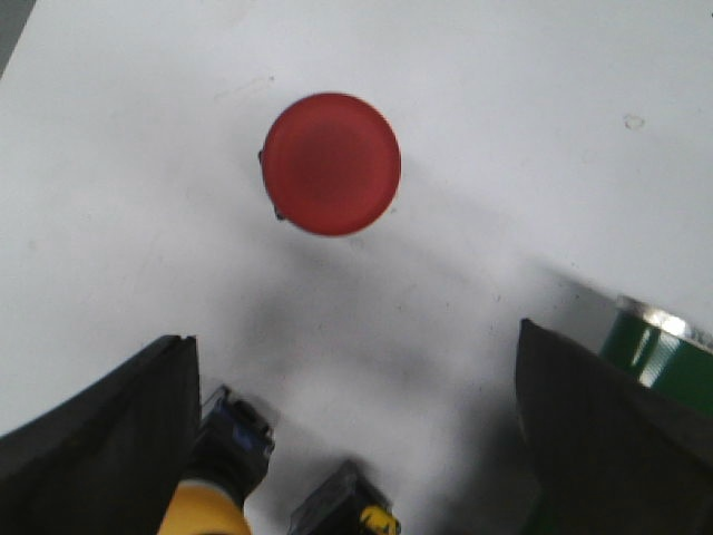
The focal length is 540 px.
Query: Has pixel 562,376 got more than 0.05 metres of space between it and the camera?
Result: Yes
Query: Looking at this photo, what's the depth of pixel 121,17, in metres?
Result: Roughly 0.211 metres from the viewpoint.
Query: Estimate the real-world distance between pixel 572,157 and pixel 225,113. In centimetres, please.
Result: Best guess: 14.5 centimetres.
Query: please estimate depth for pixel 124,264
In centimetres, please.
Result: Maybe 21.9 centimetres.
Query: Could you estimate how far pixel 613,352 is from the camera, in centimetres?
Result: The camera is 17.8 centimetres from pixel 613,352.
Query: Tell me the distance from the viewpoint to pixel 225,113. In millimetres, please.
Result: It's 218 millimetres away.
